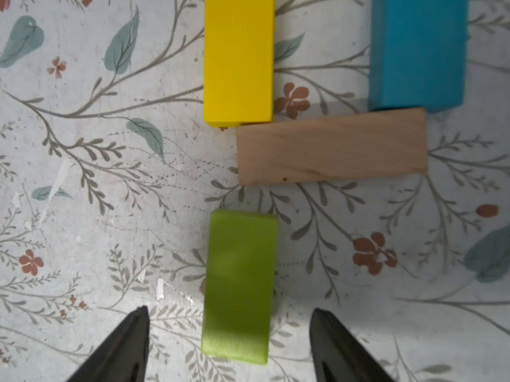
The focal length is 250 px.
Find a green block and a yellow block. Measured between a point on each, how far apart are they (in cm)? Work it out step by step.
Green block: pixel (239, 287), depth ≈ 11.0 cm
Yellow block: pixel (239, 45), depth ≈ 10.7 cm
Gap in the image plane ≈ 9.7 cm
Depth gap = 11.0 - 10.7 = 0.3 cm
Distance = √(gap in the image plane² + depth gap²) = √(9.7² + 0.3²) = 9.7 cm
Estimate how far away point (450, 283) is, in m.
0.112
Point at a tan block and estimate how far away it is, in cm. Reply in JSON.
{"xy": [332, 146], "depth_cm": 10.3}
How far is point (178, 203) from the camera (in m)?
0.129
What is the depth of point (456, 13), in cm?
9.6
